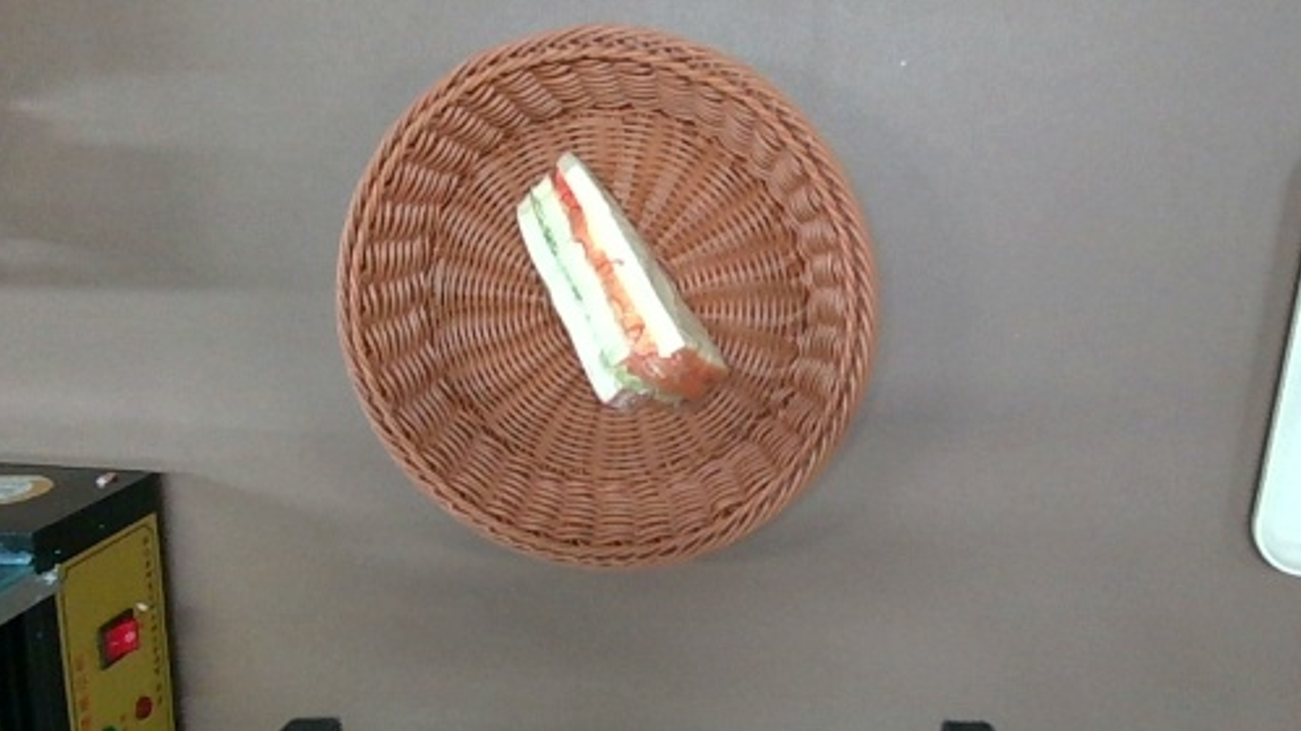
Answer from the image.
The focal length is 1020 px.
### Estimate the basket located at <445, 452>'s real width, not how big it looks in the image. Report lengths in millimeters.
The basket located at <445, 452> is roughly 291 millimeters across.

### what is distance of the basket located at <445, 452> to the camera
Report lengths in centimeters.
The distance from the camera to the basket located at <445, 452> is 58.6 centimeters.

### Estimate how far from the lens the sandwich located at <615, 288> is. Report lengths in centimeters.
The sandwich located at <615, 288> sits 49.9 centimeters from the camera.

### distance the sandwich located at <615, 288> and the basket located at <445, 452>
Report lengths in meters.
The distance from the sandwich located at <615, 288> to the basket located at <445, 452> is 0.162 meters.

